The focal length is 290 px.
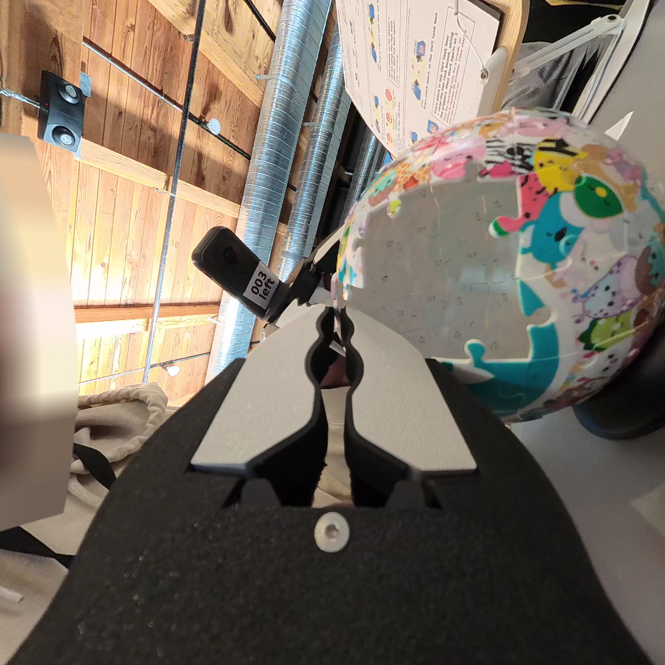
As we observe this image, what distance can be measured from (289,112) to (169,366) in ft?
9.593

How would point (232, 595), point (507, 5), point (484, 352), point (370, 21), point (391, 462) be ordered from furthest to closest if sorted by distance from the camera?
point (370, 21) > point (507, 5) > point (484, 352) > point (391, 462) > point (232, 595)

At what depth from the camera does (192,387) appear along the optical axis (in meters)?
3.918

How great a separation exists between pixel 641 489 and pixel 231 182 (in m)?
3.888

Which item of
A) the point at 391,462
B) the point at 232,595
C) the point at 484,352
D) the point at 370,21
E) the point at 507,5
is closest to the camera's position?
the point at 232,595

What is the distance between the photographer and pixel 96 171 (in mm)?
2219

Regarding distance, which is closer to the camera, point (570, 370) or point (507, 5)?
point (570, 370)

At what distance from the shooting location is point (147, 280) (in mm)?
2887

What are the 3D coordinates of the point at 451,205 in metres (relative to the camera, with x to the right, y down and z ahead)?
(0.036, -0.037, 0.085)

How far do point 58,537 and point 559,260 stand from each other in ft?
1.122

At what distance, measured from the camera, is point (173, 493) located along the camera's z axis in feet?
0.191

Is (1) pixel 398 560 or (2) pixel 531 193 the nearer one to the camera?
(1) pixel 398 560

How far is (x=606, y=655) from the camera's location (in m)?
0.038

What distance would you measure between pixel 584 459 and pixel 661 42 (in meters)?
0.336

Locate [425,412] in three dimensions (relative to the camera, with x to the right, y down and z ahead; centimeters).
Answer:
(2.5, 2.1, 7.6)

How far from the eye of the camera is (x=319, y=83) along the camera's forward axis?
3.870 metres

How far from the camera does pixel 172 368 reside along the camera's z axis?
321.5 cm

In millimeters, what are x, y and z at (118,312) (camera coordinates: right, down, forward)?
(-1910, -174, 2621)

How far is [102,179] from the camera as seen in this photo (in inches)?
89.55

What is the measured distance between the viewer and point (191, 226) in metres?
3.096

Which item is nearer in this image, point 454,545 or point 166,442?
point 454,545

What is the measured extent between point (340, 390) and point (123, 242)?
3.021m

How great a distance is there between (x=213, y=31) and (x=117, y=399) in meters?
3.243
